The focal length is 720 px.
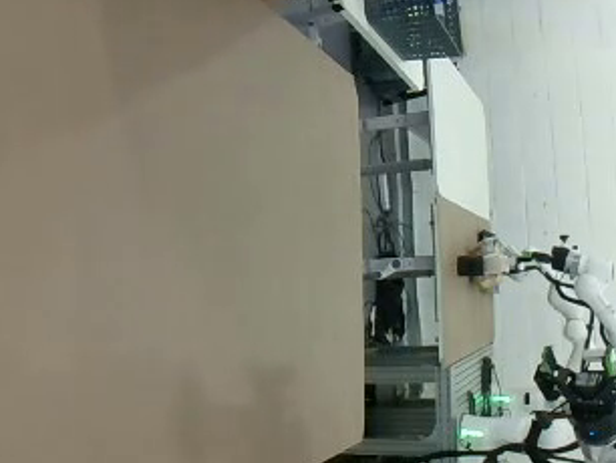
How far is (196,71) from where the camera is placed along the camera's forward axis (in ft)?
2.392

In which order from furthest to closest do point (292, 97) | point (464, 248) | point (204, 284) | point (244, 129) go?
1. point (464, 248)
2. point (292, 97)
3. point (244, 129)
4. point (204, 284)

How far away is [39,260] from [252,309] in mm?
347

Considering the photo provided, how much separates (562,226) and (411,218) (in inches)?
67.84

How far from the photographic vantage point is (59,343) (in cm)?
51.7

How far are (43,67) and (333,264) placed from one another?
2.026ft

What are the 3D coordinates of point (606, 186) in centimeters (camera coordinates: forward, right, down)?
(447.8, 194.1, -32.8)

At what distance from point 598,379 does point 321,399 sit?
0.413m

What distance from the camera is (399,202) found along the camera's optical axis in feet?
11.025

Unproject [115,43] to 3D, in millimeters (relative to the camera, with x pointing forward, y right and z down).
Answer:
(604, -165, -165)

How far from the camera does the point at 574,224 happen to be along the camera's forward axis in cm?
454.5

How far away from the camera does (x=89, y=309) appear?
0.554m

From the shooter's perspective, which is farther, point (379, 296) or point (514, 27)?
point (514, 27)

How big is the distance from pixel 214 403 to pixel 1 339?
30.1cm

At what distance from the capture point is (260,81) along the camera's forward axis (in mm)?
868

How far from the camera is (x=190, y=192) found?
0.707 metres

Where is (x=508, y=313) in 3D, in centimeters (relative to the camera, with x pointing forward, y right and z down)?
(447.3, 127.2, 50.2)

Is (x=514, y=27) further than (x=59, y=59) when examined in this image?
Yes

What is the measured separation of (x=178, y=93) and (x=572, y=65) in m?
4.531

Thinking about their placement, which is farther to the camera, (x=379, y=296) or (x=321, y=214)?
(x=379, y=296)

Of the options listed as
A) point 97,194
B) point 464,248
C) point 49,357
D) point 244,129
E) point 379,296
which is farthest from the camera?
point 379,296

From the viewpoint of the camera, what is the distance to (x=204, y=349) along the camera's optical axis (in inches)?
28.04

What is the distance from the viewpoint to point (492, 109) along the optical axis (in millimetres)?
4870
